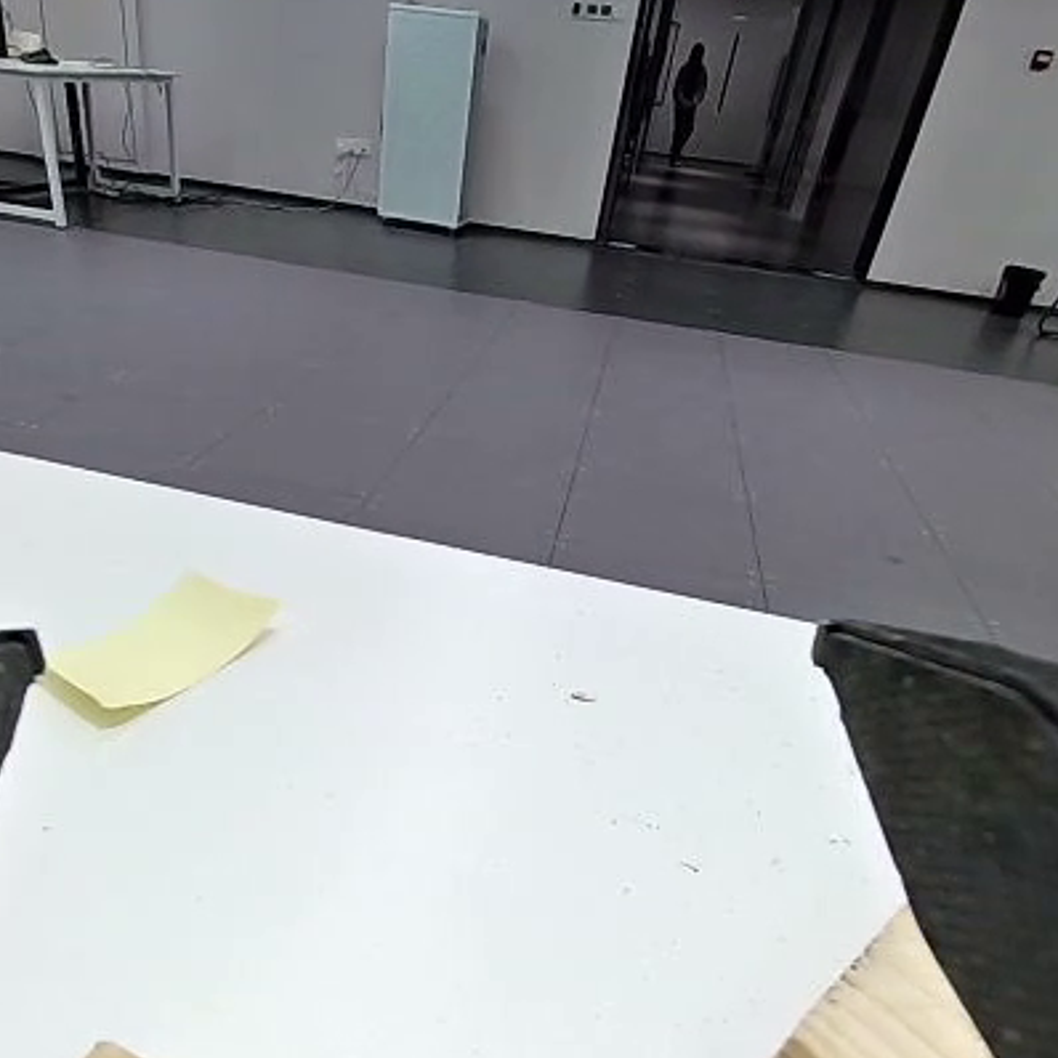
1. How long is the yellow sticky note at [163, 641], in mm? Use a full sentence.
In real life, the yellow sticky note at [163, 641] is about 84 millimetres long.
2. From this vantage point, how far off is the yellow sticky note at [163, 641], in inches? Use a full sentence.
The distance from the camera to the yellow sticky note at [163, 641] is 12.7 inches.
